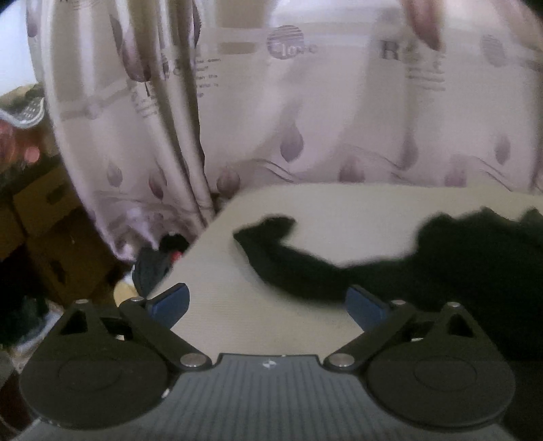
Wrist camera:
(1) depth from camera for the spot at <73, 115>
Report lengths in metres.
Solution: Approx. 0.509 metres
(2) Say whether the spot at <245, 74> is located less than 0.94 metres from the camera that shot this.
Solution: Yes
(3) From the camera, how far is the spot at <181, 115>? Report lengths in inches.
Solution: Approx. 18.1 inches
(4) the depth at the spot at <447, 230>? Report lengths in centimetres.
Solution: Approx. 31.1 centimetres
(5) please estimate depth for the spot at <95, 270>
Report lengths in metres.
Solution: Approx. 0.675 metres
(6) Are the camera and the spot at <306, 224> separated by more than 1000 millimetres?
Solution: No
